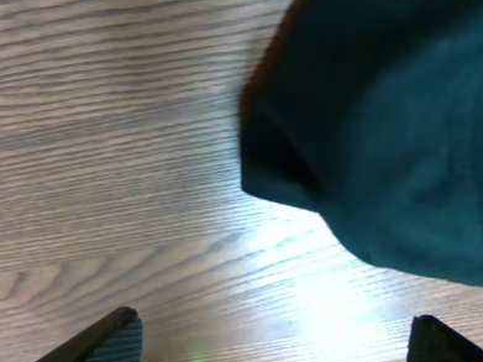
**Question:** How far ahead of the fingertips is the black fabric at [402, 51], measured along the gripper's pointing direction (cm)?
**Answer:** It's 11.2 cm.

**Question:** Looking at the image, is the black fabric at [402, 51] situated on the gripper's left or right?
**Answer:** For the black fabric at [402, 51], it's right.

